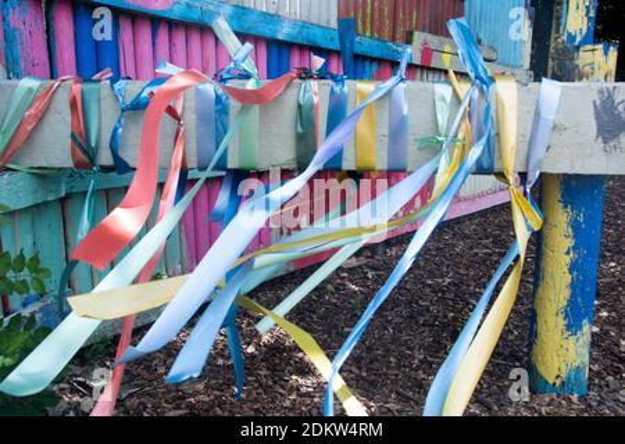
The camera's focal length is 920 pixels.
In this picture, how far from the camera is the blue ribbon at x=440, y=203? Give it in cm. Just the number.
115.4
Distance between the orange ribbon at x=149, y=267 and the blue ribbon at x=440, y=203 please
Give it in cm. Just the number.
38.5
